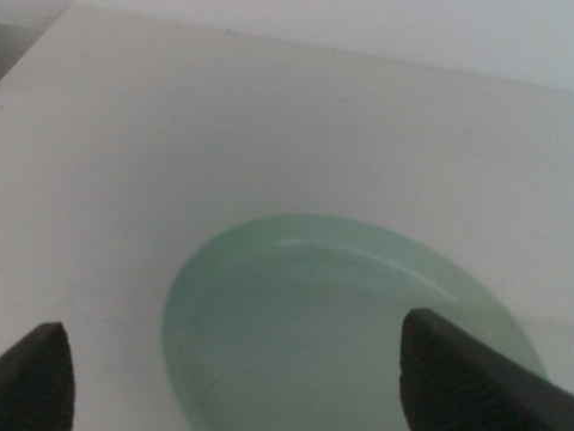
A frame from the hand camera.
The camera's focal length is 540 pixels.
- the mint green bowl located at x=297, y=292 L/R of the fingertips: right
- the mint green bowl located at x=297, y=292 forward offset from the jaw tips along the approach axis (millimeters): 163
